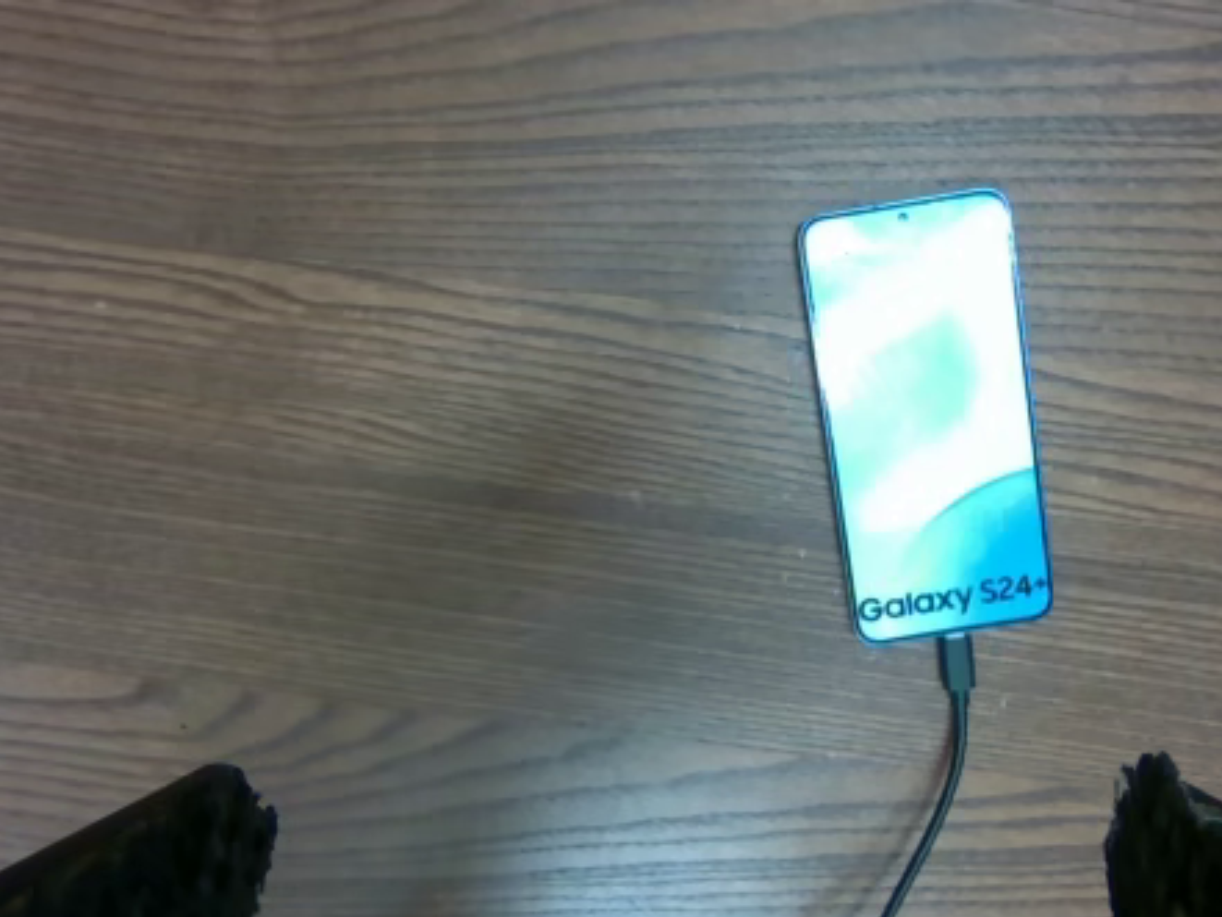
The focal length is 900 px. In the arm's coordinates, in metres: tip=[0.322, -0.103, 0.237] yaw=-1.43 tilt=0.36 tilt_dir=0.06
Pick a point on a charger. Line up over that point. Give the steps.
Charger: pixel (957, 682)
Where the gripper would land: (678, 528)
Error right in the image ~ 0.105 m
Error up in the image ~ -0.057 m
Image right, in the arm's axes = (cos(yaw), sin(yaw)) = (cos(-1.43), sin(-1.43)) = (0.140, -0.990)
Image up, in the arm's axes = (-sin(yaw), cos(yaw)) = (0.990, 0.140)
Move = error right * image right + error up * image up = 0.105 * (0.140, -0.990) + (-0.057) * (0.990, 0.140) = (-0.042, -0.112) m
Target = tip + move = (0.322, -0.103) + (-0.042, -0.112) = (0.280, -0.215) m
Distance to move = sqrt((-0.042)**2 + (-0.112)**2) = 0.120 m
Lined up before moving (within 0.02 m)? 0.120 >= 0.02, so no
